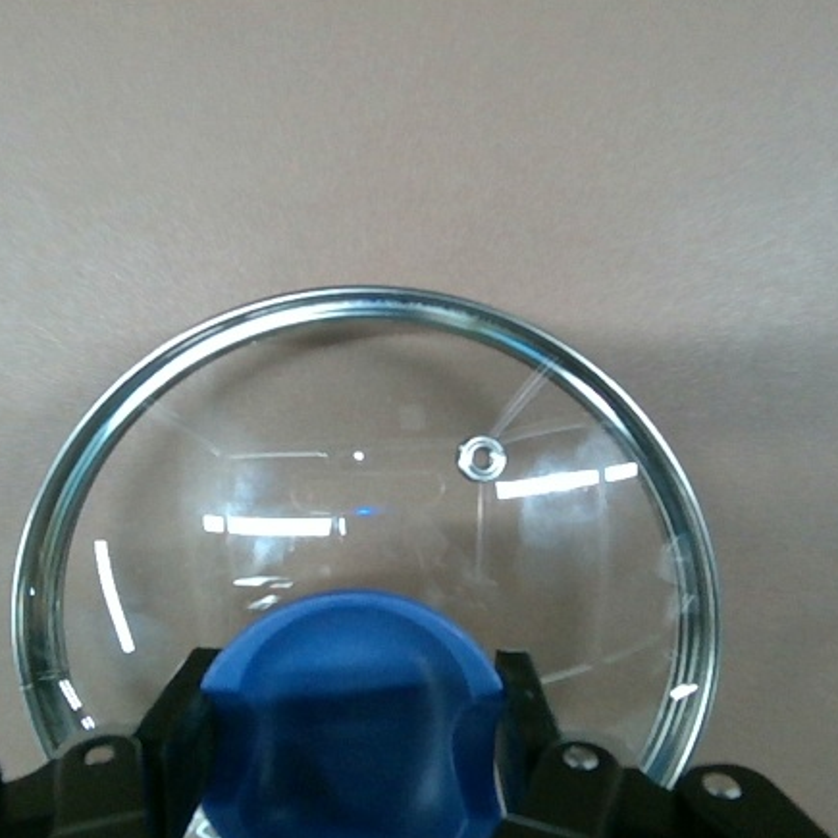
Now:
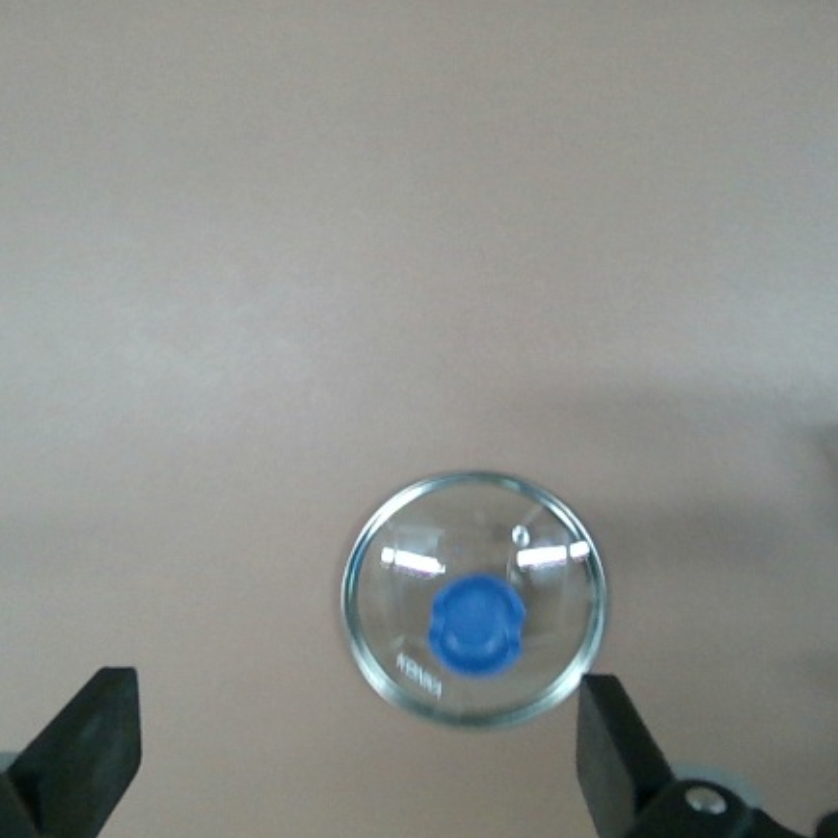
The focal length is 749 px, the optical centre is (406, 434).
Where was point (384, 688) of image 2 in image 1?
hidden
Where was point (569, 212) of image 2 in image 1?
out of view
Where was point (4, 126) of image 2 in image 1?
out of view
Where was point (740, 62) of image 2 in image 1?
out of view
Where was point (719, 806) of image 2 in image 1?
on the gripper
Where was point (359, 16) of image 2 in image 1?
out of view
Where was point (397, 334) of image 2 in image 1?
out of view
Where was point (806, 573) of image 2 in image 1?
out of view
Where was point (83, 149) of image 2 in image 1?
out of view
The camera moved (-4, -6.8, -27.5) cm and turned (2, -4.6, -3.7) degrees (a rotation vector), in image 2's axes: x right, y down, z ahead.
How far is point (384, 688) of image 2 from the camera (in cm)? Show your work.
Match in image 1: hidden, so can't triangulate
Depth by eye ≈ 49.7 cm
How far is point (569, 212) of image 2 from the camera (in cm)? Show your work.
Match in image 1: out of view, so can't triangulate
Depth by eye ≈ 47.5 cm
